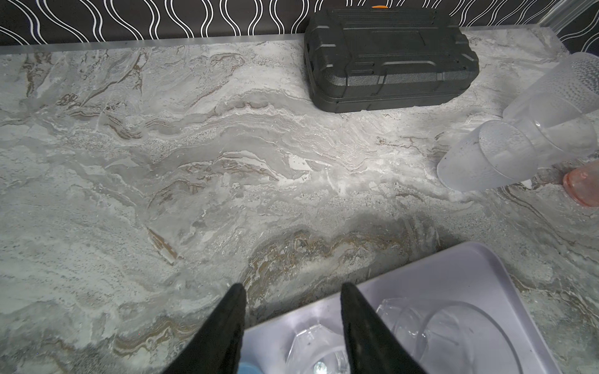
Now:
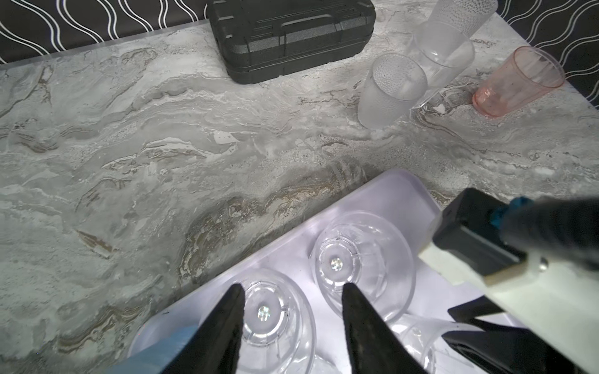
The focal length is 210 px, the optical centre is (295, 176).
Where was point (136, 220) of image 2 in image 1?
[204, 231]
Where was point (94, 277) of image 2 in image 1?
[156, 281]
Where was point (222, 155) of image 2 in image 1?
[294, 181]
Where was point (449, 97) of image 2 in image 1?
[537, 172]
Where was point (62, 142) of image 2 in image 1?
[146, 132]
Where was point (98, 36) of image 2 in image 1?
[190, 32]
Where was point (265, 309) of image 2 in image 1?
[323, 366]
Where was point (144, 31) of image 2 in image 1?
[232, 34]
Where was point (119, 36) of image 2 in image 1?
[208, 35]
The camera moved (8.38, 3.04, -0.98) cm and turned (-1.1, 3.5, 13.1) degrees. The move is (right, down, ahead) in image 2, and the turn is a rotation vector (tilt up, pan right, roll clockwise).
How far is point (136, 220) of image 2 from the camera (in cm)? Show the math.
Same point in image 1: (204, 231)
Lens distortion: small
Without the rotation = (204, 231) rotated by (1.1, -3.5, -13.1) degrees = (204, 249)
Disparity in x = 204 − 136 = 68 px
Pixels from centre = 204 − 295 = -91 px
Depth = (focal length × move right − pixels from centre × move ahead) / disparity = (210 × 8.38 − (-91) × (-0.98)) / 68 = (1759.8 − 89.18) / 68 = 1670.62 / 68 = 24.6 cm
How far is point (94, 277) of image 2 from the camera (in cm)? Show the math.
Same point in image 1: (156, 281)
Lens distortion: small, but non-square pixels can throw off triangulation
Estimated depth ≈ 22.7 cm
